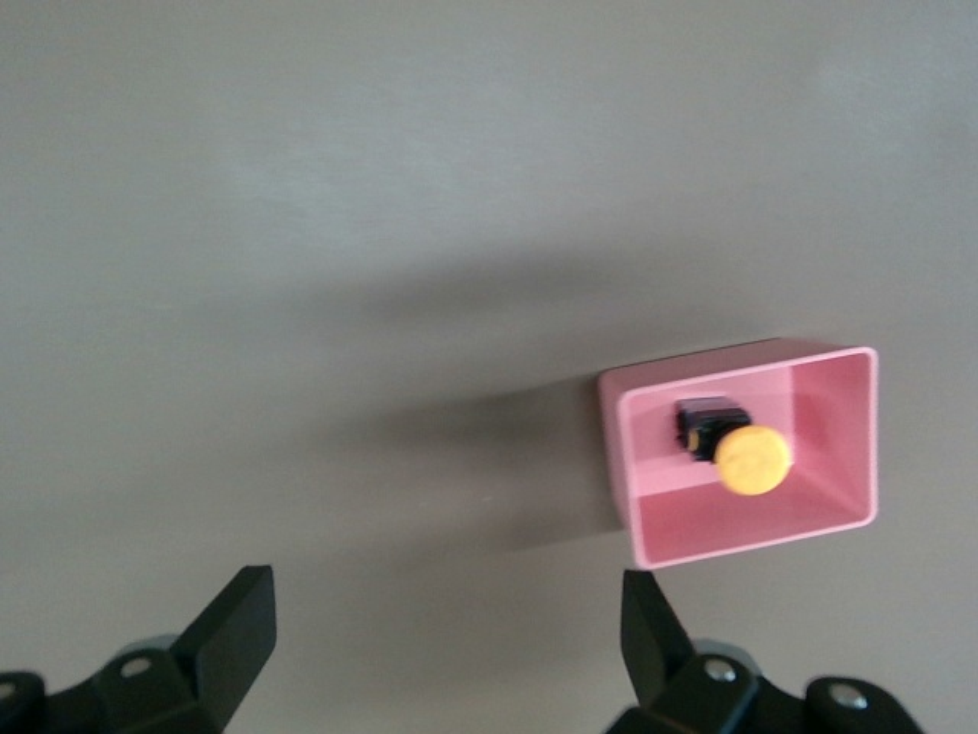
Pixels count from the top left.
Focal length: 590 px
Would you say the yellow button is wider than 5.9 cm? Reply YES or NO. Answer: NO
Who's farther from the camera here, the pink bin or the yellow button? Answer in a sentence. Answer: Given the pink bin and the yellow button, the farther one from the lens is the pink bin.
